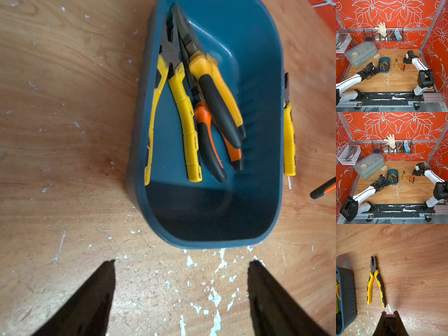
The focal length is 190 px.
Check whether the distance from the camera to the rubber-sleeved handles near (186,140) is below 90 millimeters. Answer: No.
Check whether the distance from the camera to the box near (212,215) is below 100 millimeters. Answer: No.
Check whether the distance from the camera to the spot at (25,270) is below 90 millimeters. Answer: No.
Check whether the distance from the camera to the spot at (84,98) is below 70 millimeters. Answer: No.
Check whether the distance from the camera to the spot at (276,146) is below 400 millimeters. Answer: Yes.
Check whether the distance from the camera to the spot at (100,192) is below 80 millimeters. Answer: No.
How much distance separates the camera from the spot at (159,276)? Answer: 193 millimeters.
